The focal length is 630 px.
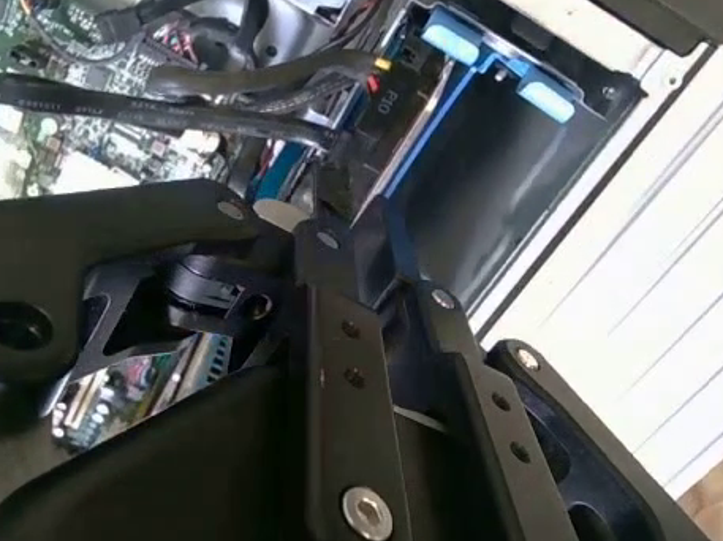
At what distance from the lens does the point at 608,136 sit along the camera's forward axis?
0.178 m

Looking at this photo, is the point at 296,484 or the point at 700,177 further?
the point at 700,177

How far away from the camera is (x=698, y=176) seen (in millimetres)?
355

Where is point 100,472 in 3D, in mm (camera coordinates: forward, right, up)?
(63, -26, -20)

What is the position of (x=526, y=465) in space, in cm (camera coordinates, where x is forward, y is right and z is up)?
(8.1, 2.1, -2.5)

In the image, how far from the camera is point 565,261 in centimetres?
38.2

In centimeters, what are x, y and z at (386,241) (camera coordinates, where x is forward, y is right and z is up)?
(13.4, 0.5, 0.6)

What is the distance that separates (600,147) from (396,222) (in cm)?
7.3

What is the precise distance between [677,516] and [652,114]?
0.374 feet

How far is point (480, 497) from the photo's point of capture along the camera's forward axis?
0.255ft

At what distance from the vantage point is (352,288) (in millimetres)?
107

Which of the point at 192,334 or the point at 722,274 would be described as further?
the point at 722,274

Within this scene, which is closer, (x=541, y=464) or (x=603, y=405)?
(x=541, y=464)

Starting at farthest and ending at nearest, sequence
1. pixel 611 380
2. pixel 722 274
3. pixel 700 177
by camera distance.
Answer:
pixel 611 380 → pixel 722 274 → pixel 700 177

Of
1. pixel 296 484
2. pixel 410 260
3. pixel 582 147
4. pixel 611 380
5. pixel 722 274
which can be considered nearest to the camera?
pixel 296 484

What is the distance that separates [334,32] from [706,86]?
217 millimetres

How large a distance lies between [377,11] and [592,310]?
0.836ft

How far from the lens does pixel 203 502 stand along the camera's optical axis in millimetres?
66

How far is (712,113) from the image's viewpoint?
1.110 feet

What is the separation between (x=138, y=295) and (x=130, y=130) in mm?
253

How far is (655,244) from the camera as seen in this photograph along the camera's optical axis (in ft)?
1.231

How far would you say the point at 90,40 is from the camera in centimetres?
30.0

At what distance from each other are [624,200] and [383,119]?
9.04 inches
